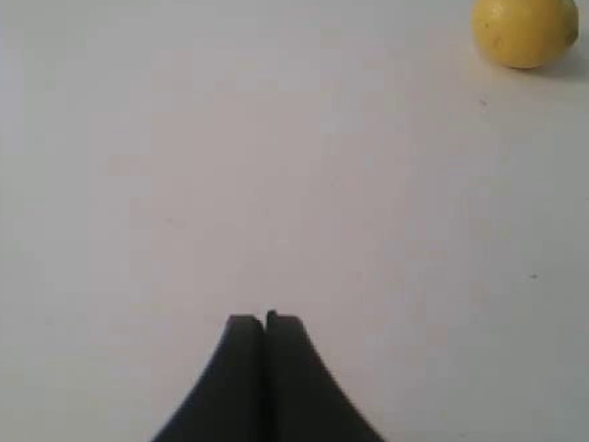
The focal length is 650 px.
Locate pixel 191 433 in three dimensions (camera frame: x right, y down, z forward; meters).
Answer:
(-0.013, 0.026, 0.080)

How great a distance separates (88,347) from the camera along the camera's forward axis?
10.58 inches

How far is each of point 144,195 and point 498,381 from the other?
0.620 feet

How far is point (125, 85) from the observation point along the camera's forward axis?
0.415m

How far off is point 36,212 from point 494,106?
0.886ft

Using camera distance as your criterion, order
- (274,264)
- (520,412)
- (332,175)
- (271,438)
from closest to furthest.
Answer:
1. (271,438)
2. (520,412)
3. (274,264)
4. (332,175)

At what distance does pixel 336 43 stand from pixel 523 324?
0.251 m

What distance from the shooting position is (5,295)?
287 mm

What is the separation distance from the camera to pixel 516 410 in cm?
25.3

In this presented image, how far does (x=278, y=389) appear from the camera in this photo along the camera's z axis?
92 millimetres

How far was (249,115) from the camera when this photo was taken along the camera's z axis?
0.391m

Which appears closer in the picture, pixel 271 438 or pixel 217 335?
pixel 271 438

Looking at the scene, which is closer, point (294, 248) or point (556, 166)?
point (294, 248)

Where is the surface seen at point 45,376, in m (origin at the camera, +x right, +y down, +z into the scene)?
(-0.099, 0.062, 0.258)

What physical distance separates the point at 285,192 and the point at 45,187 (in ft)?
0.419

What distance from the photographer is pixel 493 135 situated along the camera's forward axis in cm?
37.9

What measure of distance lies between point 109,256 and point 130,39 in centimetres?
21.7

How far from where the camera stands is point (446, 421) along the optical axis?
9.81 inches

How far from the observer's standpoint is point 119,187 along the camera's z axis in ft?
1.122

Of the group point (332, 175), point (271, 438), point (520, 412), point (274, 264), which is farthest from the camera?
point (332, 175)

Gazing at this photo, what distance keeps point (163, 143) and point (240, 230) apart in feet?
0.282

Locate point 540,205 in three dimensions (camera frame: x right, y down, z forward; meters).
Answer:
(0.123, -0.008, 0.336)
